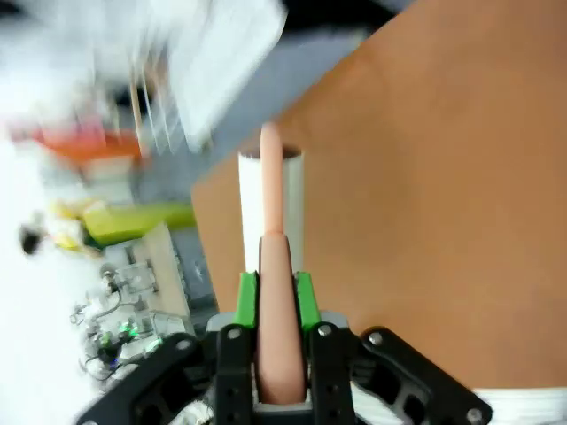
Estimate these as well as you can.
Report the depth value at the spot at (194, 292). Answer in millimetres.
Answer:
Its depth is about 2422 millimetres.
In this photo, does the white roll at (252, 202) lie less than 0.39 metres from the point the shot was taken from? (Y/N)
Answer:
Y
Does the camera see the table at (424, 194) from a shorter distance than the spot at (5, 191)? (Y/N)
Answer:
Y
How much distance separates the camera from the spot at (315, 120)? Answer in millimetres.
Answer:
It's 593 millimetres away.
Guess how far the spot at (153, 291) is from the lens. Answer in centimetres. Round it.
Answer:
It's roughly 227 centimetres from the lens.
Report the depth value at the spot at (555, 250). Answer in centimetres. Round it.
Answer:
Approximately 29 centimetres.
